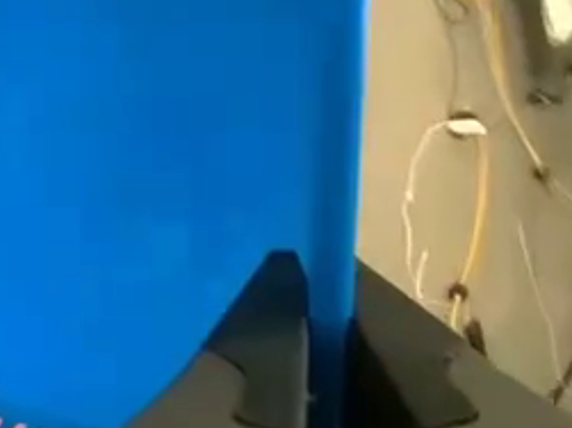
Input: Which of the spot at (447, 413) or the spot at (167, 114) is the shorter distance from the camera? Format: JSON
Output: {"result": "spot at (447, 413)"}
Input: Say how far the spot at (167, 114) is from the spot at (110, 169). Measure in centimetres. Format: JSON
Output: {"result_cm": 2.3}
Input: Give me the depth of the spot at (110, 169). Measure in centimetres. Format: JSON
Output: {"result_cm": 18.5}
